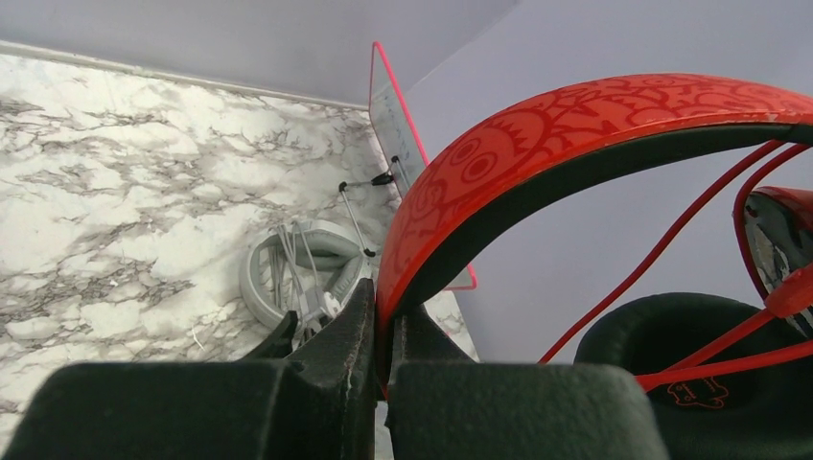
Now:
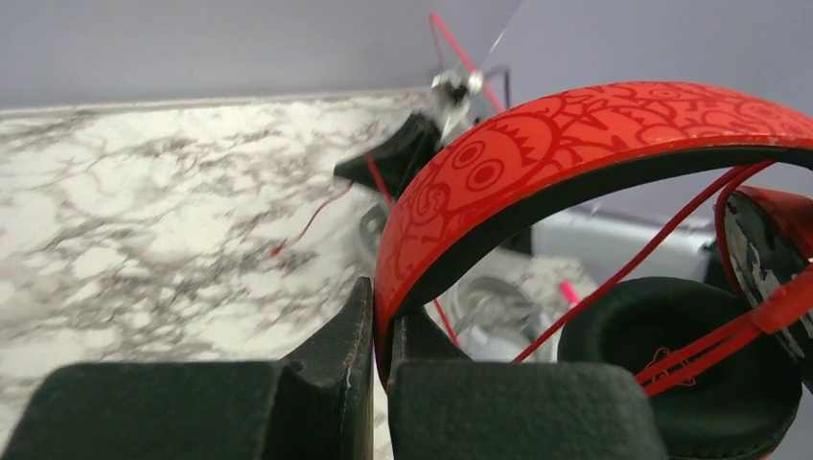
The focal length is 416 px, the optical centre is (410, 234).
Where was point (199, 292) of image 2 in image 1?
[11, 327]
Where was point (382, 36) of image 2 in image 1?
[314, 42]
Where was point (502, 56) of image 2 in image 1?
[428, 92]
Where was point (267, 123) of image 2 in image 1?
[153, 105]
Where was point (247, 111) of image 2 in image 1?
[127, 83]
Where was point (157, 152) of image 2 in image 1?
out of view
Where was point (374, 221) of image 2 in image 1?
[266, 250]
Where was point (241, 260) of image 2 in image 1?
[85, 284]
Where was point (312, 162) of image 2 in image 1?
[203, 166]
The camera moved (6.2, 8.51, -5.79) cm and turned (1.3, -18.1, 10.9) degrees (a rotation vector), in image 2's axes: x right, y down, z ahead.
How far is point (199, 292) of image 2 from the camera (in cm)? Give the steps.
Match in image 1: (11, 327)
Lens distortion: small
With the camera's turn undone = (11, 327) rotated by (-1.3, 18.1, -10.9) degrees = (227, 367)
Shift in y = 367 - 292 = 75 px
Pixels from centre = 367 - 234 = 133 px
Depth = (focal length * move down - pixels from centre * move ahead) / shift = (416 * 8.51 - 133 * (-5.79)) / 75 = (3540.16 - (-770.07)) / 75 = 4310.23 / 75 = 57.5 cm
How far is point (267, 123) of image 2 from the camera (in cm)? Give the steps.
Match in image 1: (153, 105)
Lens distortion: small
With the camera's turn undone = (153, 105) rotated by (-1.3, 18.1, -10.9) degrees = (294, 164)
Shift in y = 164 - 123 = 41 px
Pixels from centre = 164 - 234 = -70 px
Depth = (focal length * move down - pixels from centre * move ahead) / shift = (416 * 8.51 - (-70) * (-5.79)) / 41 = (3540.16 - 405.3) / 41 = 3134.86 / 41 = 76.5 cm
